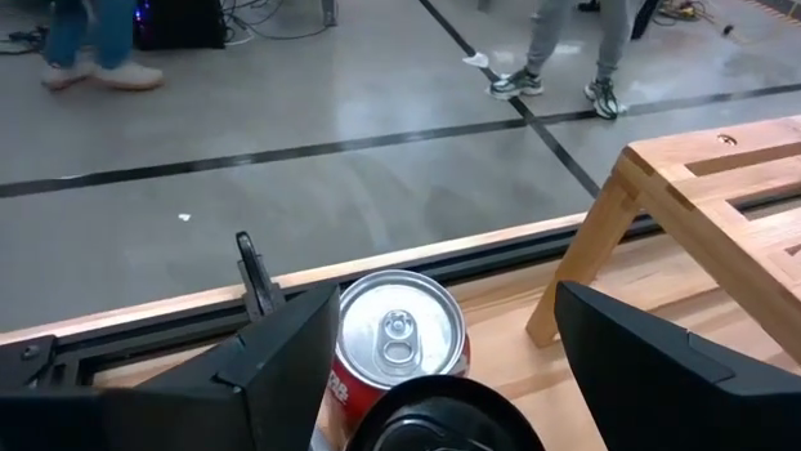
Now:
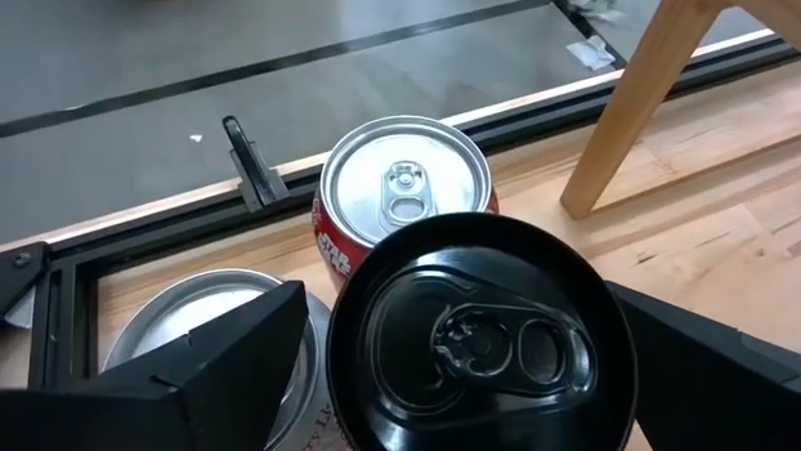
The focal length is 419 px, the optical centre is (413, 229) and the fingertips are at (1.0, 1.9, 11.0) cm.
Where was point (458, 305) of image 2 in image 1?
[435, 449]
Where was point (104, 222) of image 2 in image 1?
[110, 318]
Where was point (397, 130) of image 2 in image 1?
[393, 281]
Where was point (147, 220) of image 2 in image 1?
[153, 321]
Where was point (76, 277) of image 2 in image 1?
[78, 372]
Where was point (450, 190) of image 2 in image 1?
[432, 336]
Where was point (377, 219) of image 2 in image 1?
[374, 358]
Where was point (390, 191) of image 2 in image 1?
[386, 335]
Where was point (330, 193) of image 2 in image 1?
[337, 333]
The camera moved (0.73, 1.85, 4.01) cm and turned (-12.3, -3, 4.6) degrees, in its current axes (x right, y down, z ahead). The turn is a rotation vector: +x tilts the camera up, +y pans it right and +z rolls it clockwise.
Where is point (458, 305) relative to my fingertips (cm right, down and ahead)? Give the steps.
Same point in image 1: (435, 449)
Lens distortion: small, but the parallax is too slight for a reliable depth
Estimated depth: about 8.3 cm
Right of the camera = (x - centre x) * depth / focal length = (458 - 413) * 8.3 / 419 = 0.9 cm
Down from the camera = (y - centre y) * depth / focal length = (305 - 229) * 8.3 / 419 = 1.5 cm
From the fingertips = (right, down, depth) - fingertips = (0.9, 1.5, 8.3) - (1.0, 1.9, 11.0) = (-0.1, -0.4, -2.7) cm
Between the fingers? maybe
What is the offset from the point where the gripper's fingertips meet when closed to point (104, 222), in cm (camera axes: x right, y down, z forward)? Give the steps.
Same point in image 1: (110, 318)
Lens distortion: small
With the camera's turn undone = (110, 318) rotated by (12.3, 3, -4.6) degrees = (154, 247)
Disparity in x = 154 - 104 = 50 px
Pixels from centre = 154 - 413 = -259 px
Depth = (focal length * move right - pixels from centre * move ahead) / disparity = (419 * 0.73 - (-259) * 4.01) / 50 = (305.87 - (-1038.59)) / 50 = 1344.46 / 50 = 26.9 cm
Right of the camera: about -20.1 cm
Down from the camera: about -0.4 cm
From the fingertips = (right, down, depth) - fingertips = (-20.1, -0.4, 26.9) - (1.0, 1.9, 11.0) = (-21.1, -2.3, 15.9) cm
Between the fingers? no
